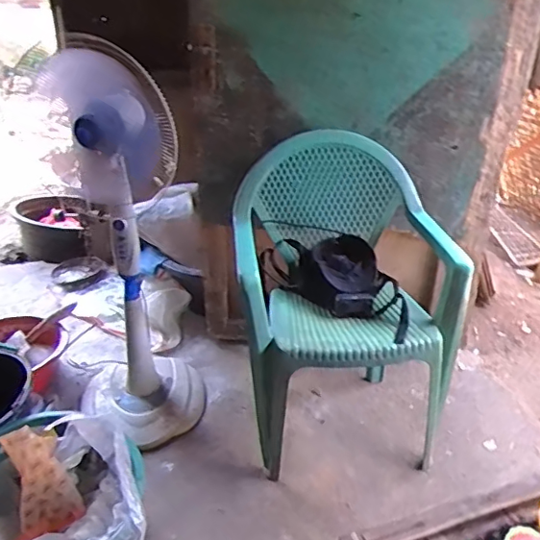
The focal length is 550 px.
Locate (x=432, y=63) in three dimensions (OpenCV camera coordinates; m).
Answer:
(0.442, -0.559, 1.481)

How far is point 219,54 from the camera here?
1491 mm

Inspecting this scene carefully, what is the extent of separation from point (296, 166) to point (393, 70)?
0.37m

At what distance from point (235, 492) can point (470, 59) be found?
4.312 feet

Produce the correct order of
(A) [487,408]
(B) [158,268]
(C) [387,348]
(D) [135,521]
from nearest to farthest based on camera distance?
(D) [135,521] < (C) [387,348] < (A) [487,408] < (B) [158,268]

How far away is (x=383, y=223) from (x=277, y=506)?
33.47 inches

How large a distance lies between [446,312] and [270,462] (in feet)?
2.04

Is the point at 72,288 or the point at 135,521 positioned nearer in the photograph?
the point at 135,521

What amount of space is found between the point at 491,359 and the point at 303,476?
0.88 metres

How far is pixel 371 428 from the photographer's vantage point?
1.66 metres

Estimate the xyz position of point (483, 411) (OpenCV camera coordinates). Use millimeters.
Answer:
(659, 437, 1683)

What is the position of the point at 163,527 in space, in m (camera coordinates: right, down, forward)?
(-0.260, 0.631, 1.337)

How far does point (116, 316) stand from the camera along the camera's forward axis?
84.52 inches

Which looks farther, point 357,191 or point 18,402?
point 357,191

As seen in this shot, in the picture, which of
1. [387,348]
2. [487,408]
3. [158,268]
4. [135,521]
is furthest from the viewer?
[158,268]

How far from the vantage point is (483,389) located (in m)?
1.79

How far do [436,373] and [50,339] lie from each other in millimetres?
1273

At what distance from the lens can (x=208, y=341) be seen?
6.510 feet

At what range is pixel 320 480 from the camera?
149.0 cm

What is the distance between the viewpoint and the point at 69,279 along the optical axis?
2.33 meters

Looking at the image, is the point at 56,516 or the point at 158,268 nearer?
the point at 56,516

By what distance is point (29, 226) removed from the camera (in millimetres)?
2733

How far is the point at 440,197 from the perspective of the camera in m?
1.66
